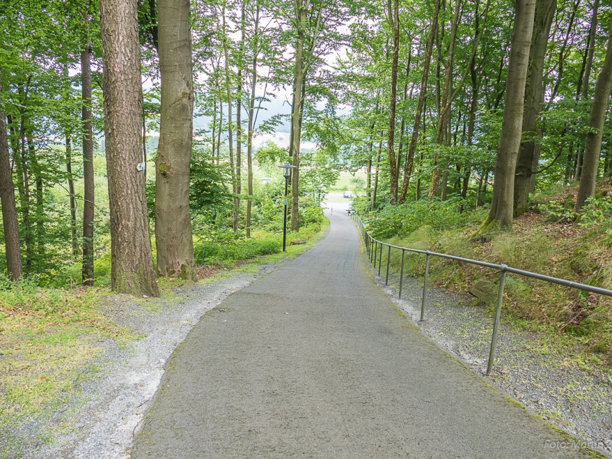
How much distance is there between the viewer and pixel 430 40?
15464mm

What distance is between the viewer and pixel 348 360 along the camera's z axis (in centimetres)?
352

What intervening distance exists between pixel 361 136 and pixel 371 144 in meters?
1.24

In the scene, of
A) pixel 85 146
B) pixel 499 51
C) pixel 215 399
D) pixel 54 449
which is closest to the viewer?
pixel 54 449

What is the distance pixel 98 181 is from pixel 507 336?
4522 centimetres

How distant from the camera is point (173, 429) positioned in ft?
7.76

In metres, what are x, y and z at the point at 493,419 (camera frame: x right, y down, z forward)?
(1.49, 1.51, 2.53)

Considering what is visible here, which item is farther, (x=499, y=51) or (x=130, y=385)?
(x=499, y=51)

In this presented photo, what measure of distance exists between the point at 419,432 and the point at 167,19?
789cm

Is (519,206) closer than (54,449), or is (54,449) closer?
(54,449)

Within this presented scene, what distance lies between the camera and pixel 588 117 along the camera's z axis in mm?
9322

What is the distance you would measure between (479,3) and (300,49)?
9.60 m

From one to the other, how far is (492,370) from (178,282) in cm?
577

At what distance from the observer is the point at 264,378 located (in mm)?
3067

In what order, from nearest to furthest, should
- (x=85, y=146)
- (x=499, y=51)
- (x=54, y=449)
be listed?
(x=54, y=449), (x=85, y=146), (x=499, y=51)

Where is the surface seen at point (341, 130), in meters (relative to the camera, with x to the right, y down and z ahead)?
(2.92, -8.09, 26.20)

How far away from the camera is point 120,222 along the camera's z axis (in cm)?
542

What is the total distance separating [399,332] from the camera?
15.0ft

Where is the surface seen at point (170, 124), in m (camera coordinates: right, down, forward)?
(-2.80, -2.18, 6.68)

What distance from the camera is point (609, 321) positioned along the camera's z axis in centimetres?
357

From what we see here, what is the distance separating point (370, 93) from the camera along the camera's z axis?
27829mm

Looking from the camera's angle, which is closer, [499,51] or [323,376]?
[323,376]

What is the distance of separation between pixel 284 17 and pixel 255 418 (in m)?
20.9
